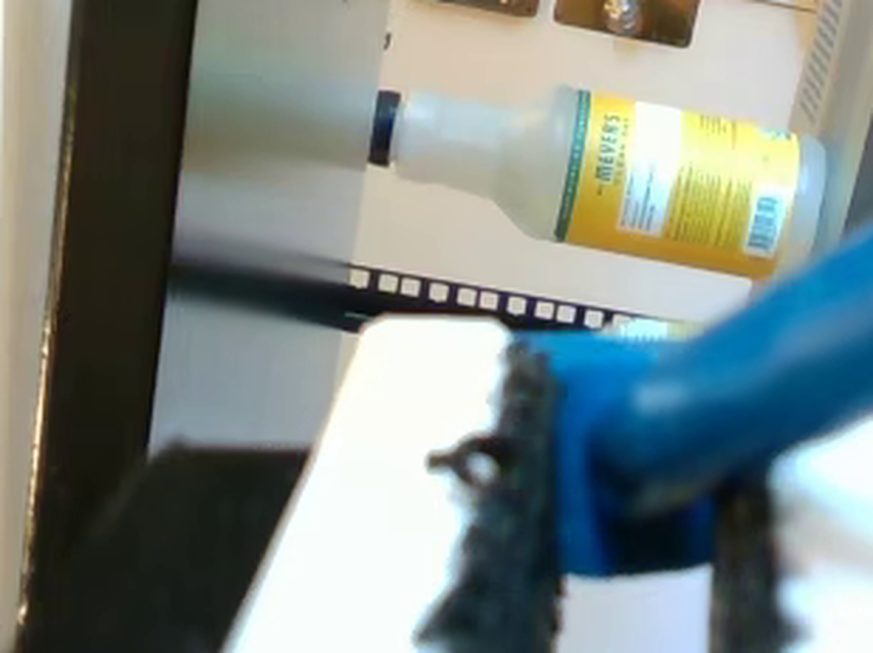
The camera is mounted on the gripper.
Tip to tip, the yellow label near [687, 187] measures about ten centimetres.
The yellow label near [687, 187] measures six centimetres across.
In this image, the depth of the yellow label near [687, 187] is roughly seventy-three centimetres.
